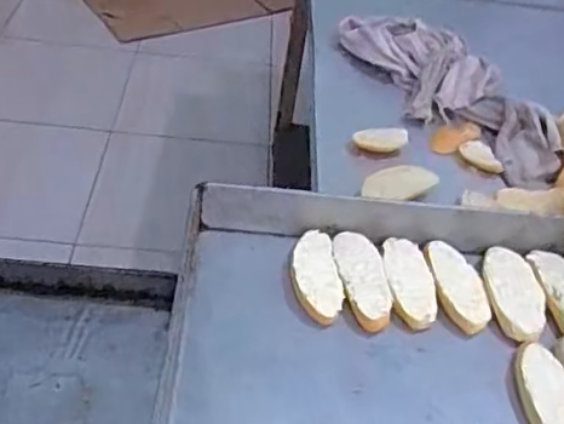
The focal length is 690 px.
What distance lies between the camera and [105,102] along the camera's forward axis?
1.801m

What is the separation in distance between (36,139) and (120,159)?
22.0 centimetres

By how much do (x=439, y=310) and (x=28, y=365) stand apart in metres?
0.537

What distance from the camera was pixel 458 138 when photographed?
2.523ft

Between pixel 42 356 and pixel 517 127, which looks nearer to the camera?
pixel 517 127

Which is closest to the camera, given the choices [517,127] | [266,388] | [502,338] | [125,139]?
[266,388]

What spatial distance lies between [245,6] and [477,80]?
162.7 centimetres

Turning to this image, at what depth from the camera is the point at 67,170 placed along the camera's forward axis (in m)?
1.666

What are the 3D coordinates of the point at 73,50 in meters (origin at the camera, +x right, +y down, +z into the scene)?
(-0.597, -0.462, 1.956)

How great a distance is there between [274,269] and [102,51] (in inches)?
60.67

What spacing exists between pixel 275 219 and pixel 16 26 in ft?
5.525

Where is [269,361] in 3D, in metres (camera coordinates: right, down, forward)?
(-0.010, 0.114, 0.534)

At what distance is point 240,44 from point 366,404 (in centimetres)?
156.6

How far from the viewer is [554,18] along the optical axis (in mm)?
1099

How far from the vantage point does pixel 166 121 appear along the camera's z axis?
175.7cm

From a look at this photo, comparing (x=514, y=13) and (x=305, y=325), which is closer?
(x=305, y=325)

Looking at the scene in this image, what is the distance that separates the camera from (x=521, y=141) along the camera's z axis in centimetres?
76.5

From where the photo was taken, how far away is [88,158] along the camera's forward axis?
5.543ft

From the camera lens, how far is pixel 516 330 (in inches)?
22.69

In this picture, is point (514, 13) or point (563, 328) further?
point (514, 13)

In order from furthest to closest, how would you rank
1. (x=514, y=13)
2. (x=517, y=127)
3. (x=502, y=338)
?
(x=514, y=13) → (x=517, y=127) → (x=502, y=338)

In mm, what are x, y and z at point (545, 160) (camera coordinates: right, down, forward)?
(279, -55, 736)

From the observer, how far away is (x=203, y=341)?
0.542m
